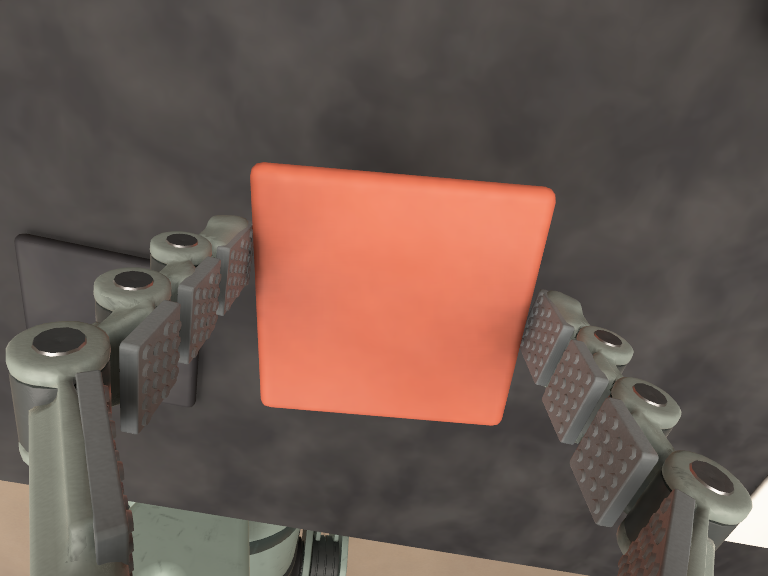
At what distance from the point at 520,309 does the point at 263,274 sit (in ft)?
0.27

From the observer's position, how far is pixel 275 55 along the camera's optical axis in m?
0.20

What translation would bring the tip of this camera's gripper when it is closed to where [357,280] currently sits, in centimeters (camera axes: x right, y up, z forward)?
(-1.1, 0.6, 0.0)

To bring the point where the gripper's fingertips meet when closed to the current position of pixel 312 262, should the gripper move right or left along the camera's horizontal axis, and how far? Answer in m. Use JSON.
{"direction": "left", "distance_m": 0.025}

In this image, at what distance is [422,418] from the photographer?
0.17 metres

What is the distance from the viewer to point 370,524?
330 mm

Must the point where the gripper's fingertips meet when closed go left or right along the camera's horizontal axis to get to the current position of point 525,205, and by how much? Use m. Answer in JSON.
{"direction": "right", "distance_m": 0.038}

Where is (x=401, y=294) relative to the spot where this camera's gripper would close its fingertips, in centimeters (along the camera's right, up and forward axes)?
(0.3, 0.1, 0.2)

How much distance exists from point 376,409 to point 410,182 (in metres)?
0.08

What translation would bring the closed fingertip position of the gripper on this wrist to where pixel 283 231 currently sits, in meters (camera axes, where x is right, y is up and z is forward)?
(-0.033, 0.021, -0.006)

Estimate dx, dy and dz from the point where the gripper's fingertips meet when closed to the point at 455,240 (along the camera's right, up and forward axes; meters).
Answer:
(0.019, 0.018, -0.007)

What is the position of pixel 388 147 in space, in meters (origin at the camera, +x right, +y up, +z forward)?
(0.002, 0.063, 0.212)

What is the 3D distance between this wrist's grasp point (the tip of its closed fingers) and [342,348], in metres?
0.03

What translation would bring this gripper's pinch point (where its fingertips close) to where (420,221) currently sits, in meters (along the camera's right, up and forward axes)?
(0.008, 0.023, -0.009)

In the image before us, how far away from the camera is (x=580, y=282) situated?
0.792 feet

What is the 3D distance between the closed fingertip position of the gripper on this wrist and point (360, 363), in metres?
0.03

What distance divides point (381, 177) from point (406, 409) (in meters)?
0.08

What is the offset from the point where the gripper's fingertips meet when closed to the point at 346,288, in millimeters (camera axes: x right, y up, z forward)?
(-15, 3, 1)

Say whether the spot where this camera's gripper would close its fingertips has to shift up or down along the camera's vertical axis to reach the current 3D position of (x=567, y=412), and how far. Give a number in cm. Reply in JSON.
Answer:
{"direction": "down", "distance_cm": 2.9}

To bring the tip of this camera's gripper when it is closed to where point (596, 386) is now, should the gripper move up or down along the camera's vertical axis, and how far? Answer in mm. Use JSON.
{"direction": "down", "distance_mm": 20}
